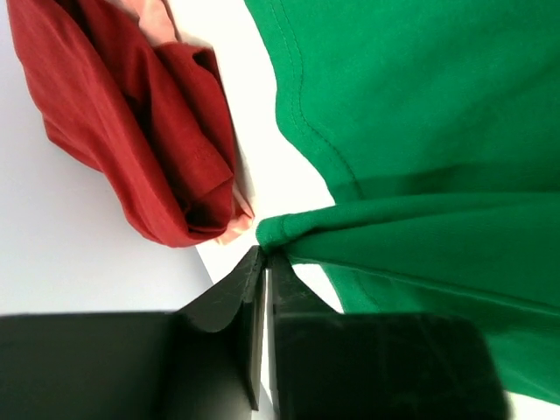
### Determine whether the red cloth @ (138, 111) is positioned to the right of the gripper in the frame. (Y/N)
N

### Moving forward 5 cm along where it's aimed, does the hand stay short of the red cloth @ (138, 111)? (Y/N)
Y

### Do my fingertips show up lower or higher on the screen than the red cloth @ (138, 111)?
lower

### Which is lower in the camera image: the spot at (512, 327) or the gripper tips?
the spot at (512, 327)

